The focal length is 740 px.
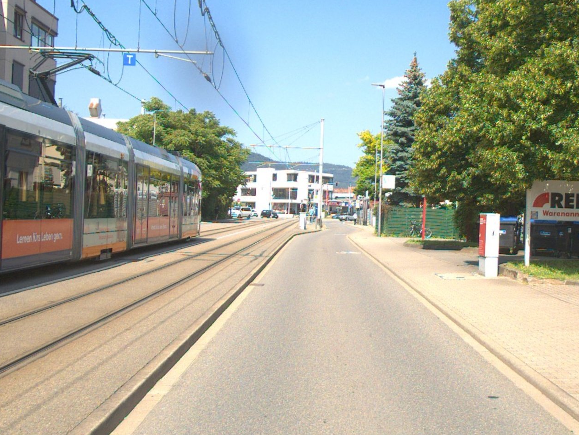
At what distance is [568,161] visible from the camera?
53.3ft

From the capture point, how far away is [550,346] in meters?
8.55

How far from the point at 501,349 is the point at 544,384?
1648 mm

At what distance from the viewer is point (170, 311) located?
1041 cm

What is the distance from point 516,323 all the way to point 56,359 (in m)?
6.24

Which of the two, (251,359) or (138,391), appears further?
(251,359)

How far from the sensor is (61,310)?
10057 millimetres

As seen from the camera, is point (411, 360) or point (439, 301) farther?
point (439, 301)

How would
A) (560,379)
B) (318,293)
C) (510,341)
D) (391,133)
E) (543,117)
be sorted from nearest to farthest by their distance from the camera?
(560,379) < (510,341) < (318,293) < (543,117) < (391,133)

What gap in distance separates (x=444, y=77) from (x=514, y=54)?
42.1ft

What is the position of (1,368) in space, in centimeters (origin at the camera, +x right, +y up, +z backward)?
(-247, -124, -656)

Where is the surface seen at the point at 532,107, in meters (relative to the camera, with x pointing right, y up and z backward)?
(5.80, 2.51, -17.37)

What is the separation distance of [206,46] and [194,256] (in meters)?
5.90

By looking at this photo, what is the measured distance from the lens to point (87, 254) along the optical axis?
1709cm

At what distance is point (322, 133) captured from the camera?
72.4 metres

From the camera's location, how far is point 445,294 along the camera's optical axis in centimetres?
1397

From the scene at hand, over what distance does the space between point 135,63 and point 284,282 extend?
22.7 feet

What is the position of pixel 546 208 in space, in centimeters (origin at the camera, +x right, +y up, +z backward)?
(670, 22, -1897)

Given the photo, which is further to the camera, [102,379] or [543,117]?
[543,117]

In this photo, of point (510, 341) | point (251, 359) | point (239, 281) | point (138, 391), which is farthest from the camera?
point (239, 281)

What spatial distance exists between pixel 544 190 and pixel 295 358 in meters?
13.0

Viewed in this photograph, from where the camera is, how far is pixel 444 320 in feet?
35.7

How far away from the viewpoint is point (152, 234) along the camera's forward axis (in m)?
23.7
